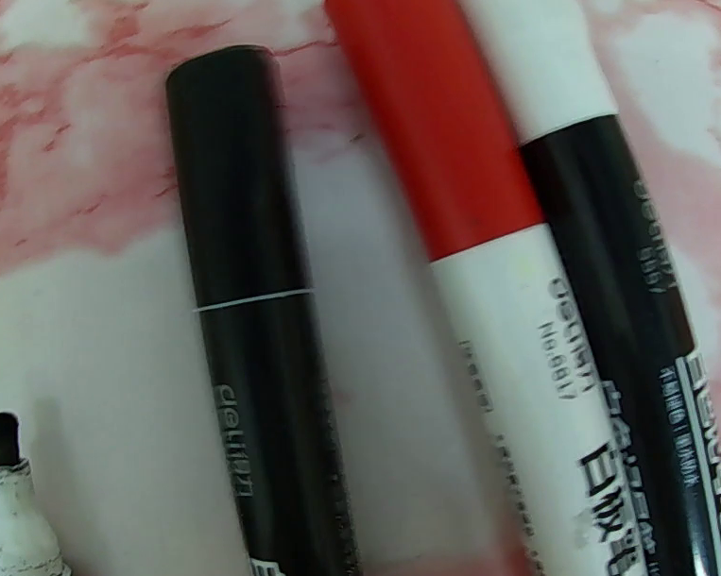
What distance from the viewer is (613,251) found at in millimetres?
73

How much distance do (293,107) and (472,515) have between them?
6.3 cm

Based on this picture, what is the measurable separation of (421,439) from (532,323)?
0.03 m

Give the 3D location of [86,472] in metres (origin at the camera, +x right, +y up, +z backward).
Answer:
(-0.041, -0.027, -0.087)

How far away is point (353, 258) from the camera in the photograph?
0.285ft

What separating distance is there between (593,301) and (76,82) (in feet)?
0.26

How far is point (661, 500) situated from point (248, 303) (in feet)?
0.19

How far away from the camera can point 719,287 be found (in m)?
0.09

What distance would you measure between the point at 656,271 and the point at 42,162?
0.288 feet

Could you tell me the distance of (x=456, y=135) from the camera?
0.07 m

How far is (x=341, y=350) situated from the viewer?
0.285 feet

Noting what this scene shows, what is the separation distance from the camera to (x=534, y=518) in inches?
2.90

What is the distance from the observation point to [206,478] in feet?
0.29

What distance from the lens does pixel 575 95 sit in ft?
0.24

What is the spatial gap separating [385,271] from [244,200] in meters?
0.02

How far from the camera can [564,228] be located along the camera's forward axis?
75 mm

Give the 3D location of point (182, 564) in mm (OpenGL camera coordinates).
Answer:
(-27, -41, -87)

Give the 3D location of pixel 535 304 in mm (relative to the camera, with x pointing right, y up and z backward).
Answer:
(20, -2, -72)
